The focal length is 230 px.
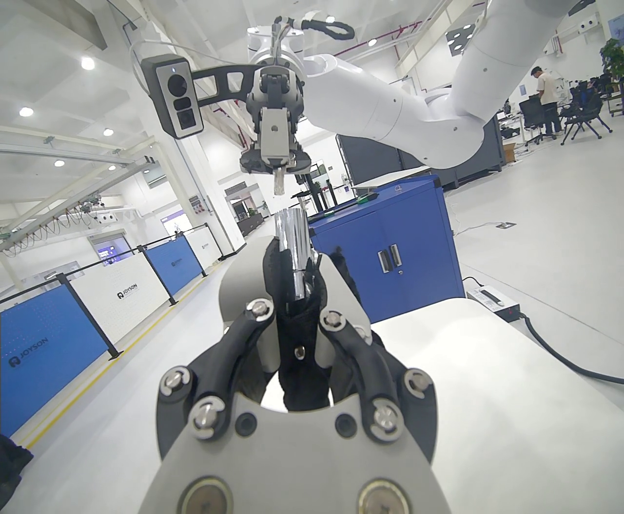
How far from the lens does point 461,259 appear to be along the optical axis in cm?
190.6

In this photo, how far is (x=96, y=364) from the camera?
8.480 feet

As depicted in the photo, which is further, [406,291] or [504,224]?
[504,224]

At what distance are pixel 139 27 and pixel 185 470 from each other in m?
6.536

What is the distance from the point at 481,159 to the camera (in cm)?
399.3

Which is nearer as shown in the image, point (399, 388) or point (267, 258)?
point (399, 388)

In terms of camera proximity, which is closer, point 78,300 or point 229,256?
point 78,300

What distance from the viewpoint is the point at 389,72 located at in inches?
245.82

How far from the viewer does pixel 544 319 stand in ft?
3.516

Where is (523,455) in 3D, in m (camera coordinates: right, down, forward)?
(0.262, 0.227, 0.239)

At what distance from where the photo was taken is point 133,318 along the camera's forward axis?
3.269 m

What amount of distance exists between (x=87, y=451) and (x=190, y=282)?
4.056 m

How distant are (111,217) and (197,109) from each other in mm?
7005

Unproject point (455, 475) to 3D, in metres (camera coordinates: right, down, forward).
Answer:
(0.187, 0.257, 0.255)

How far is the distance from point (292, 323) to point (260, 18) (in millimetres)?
6534

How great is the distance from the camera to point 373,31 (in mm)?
5447

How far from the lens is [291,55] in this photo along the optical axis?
254 millimetres

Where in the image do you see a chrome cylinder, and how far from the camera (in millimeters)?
[292,252], 122 millimeters
